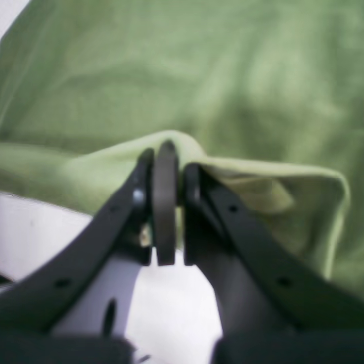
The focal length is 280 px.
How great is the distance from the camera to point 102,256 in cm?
6.4

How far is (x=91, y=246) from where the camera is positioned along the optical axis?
0.07 m

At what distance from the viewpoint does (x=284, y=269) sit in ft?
0.20

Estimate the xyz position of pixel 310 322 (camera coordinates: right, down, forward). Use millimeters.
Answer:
(22, 24, 48)

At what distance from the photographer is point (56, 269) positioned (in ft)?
0.20

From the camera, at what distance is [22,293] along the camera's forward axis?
53 mm

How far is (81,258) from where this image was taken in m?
0.06

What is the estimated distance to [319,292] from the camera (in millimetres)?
55

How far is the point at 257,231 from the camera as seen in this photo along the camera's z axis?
0.240 ft

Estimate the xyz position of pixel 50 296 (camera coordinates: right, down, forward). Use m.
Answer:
(-0.025, 0.022, 0.052)

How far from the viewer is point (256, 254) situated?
64 mm

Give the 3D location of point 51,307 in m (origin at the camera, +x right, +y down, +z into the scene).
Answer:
(-0.024, 0.023, 0.050)
